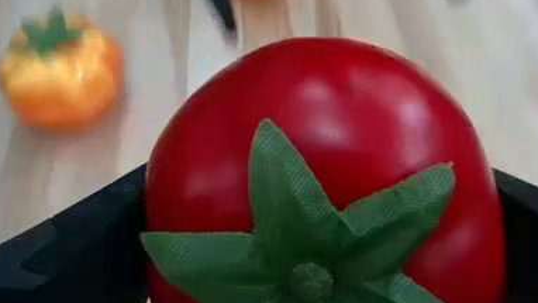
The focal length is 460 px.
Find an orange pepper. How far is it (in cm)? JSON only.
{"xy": [61, 71], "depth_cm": 28.8}
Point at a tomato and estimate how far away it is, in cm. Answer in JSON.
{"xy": [323, 196], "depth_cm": 6.6}
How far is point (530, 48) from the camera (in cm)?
39.8
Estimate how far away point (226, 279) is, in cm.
6.9
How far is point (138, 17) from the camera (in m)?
0.397
